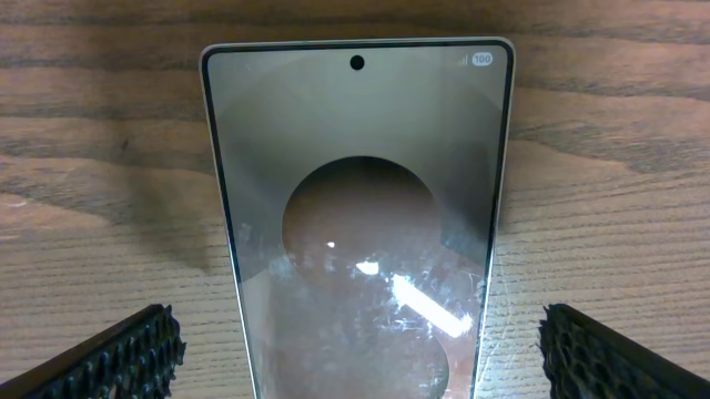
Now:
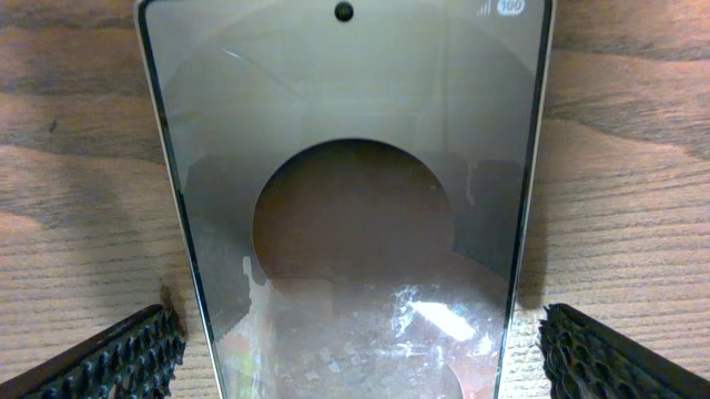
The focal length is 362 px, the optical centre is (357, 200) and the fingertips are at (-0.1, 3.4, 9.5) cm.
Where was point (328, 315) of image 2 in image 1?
[340, 296]
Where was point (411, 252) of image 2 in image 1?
[406, 245]
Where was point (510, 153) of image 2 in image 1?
[484, 168]
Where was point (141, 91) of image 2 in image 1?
[195, 117]
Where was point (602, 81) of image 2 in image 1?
[558, 111]
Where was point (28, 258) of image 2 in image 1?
[96, 249]
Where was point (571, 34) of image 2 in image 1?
[532, 76]
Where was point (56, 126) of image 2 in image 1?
[127, 144]
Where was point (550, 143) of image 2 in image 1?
[518, 159]
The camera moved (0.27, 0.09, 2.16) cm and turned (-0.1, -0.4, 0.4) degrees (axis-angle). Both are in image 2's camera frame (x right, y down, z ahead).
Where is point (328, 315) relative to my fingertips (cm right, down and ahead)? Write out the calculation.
Match in image 1: (340, 296)
Lens distortion: small
Without the rotation = (340, 296) rotated by (0.1, 0.4, -0.4) degrees = (343, 295)
Disparity in y = 295 − 315 = -20 px
Pixels from centre = 295 − 200 = 95 px
Depth = (focal length × move down − pixels from centre × move ahead) / disparity = (362 × 0.09 − 95 × 2.16) / (-20) = (32.58 − 205.2) / (-20) = -172.62 / (-20) = 8.6 cm
Right of the camera = (x − centre x) × depth / focal length = (328 − 357) × 8.6 / 362 = -0.7 cm
Down from the camera = (y − centre y) × depth / focal length = (315 − 200) × 8.6 / 362 = 2.7 cm
From the fingertips = (right, down, depth) − fingertips = (-0.7, 2.7, 8.6) − (-0.1, 3.4, 9.5) = (-0.6, -0.7, -0.9) cm
Between the fingers? yes
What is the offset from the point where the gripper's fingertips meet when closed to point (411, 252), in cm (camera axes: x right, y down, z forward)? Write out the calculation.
Match in image 1: (406, 245)
Lens distortion: small
Without the rotation = (406, 245) rotated by (0.1, 0.4, -0.4) degrees = (409, 244)
Disparity in y = 244 − 252 = -8 px, too small to triangulate
Depth by eye ≈ 8.3 cm
Right of the camera = (x − centre x) × depth / focal length = (411 − 357) × 8.3 / 362 = 1.2 cm
Down from the camera = (y − centre y) × depth / focal length = (252 − 200) × 8.3 / 362 = 1.2 cm
From the fingertips = (right, down, depth) − fingertips = (1.2, 1.2, 8.3) − (-0.1, 3.4, 9.5) = (1.3, -2.2, -1.2) cm
Between the fingers? no
